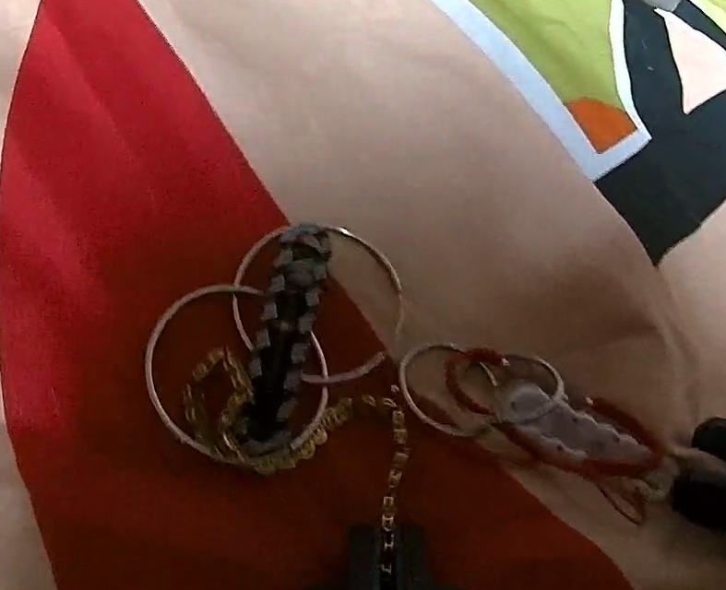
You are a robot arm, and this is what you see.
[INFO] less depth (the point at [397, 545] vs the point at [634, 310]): the point at [397, 545]
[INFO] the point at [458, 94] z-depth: 18.2 cm
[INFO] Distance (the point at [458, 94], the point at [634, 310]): 9.1 cm
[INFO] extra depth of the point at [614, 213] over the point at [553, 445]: 5.6 cm
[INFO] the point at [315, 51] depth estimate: 16.8 cm
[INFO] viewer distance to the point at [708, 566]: 10.9 cm
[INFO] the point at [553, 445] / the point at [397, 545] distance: 5.5 cm
